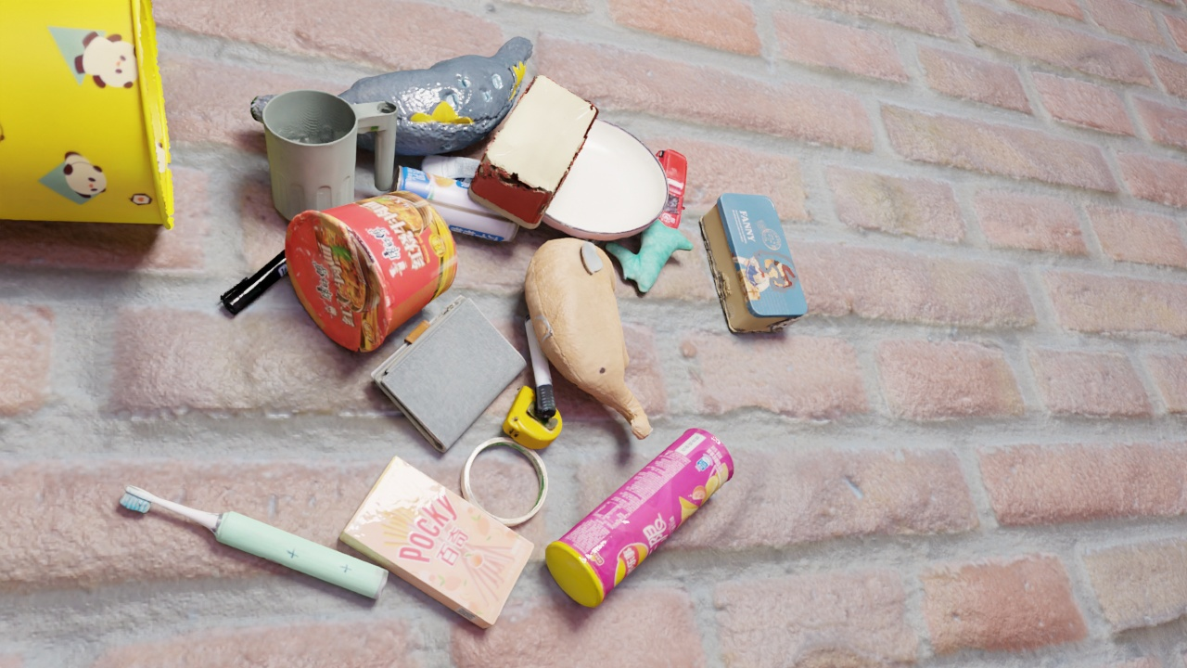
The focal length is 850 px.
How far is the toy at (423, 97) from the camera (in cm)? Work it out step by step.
Opposite edges: (337, 95), (532, 43)
Actual size ≈ 21.7 cm
Size in the image = √((532 - 337)² + (95 - 43)²) = 202 px
Depth = focal length · actual size / size in the image = 850 · 21.7 / 202 = 91.3 cm
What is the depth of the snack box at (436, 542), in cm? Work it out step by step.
Opposite edges: (365, 497), (511, 590)
Actual size ≈ 15.7 cm
Size in the image = √((511 - 365)² + (590 - 497)²) = 173 px
Depth = focal length · actual size / size in the image = 850 · 15.7 / 173 = 77.1 cm
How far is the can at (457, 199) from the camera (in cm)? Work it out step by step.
Opposite edges: (401, 165), (505, 241)
Actual size ≈ 13.7 cm
Size in the image = √((505 - 401)² + (241 - 165)²) = 129 px
Depth = focal length · actual size / size in the image = 850 · 13.7 / 129 = 90.3 cm
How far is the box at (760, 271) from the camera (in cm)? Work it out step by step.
Opposite edges: (728, 193), (771, 331)
Actual size ≈ 17.9 cm
Size in the image = √((771 - 728)² + (331 - 193)²) = 145 px
Depth = focal length · actual size / size in the image = 850 · 17.9 / 145 = 104.9 cm
